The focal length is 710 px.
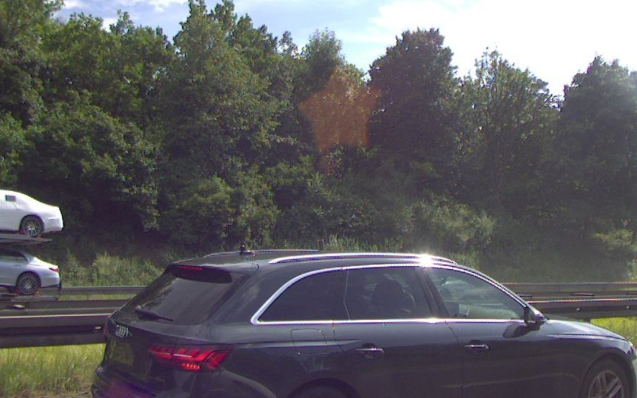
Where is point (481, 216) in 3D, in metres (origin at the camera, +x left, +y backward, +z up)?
(-10.89, -48.92, -1.17)

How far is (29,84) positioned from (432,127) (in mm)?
28009

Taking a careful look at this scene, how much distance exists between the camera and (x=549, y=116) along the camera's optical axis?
5709 cm

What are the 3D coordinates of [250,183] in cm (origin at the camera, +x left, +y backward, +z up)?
(385, -3924, 82)

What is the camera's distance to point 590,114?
5226cm

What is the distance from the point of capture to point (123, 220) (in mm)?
35706

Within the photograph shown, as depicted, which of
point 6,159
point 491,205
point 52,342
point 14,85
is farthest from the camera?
point 491,205

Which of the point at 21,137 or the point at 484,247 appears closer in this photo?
the point at 21,137

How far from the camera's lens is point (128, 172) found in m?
34.9

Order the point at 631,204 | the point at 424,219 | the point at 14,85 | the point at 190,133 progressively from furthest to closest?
the point at 631,204
the point at 424,219
the point at 190,133
the point at 14,85

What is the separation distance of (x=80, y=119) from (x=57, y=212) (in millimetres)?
12450

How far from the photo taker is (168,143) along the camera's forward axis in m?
40.9

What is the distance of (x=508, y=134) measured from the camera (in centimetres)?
5592

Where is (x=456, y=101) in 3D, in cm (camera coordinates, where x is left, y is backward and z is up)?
(-955, -5134, 656)

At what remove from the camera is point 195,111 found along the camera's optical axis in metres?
39.5

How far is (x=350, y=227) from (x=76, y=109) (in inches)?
694

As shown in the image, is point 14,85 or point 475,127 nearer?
point 14,85

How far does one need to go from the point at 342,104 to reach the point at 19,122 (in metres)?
21.5

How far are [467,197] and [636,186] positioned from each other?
11323mm

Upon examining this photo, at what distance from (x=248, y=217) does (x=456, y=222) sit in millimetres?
15895

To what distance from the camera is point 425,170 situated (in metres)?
48.6

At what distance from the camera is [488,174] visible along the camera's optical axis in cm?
5608
